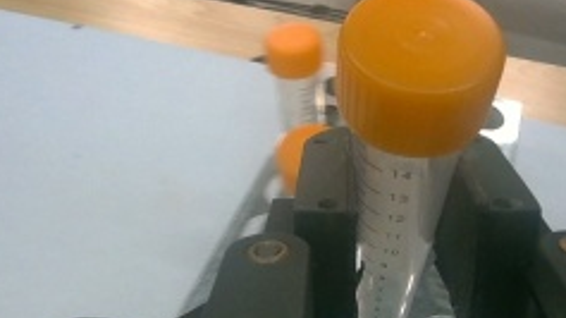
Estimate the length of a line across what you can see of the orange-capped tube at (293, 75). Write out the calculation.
Actual size: about 1.6 cm
Edges: (273, 75), (318, 75)
Apparent size = 318 - 273 = 45 px
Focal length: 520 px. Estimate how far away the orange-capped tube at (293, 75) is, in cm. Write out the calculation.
Depth = focal length * actual size / apparent size = 520 * 1.6 / 45 = 18.5 cm
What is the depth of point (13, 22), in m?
0.399
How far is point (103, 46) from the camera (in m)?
0.384
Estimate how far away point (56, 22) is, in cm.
40.2
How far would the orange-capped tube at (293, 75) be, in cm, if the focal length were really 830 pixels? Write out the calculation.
Depth = focal length * actual size / apparent size = 830 * 1.6 / 45 = 29.5 cm
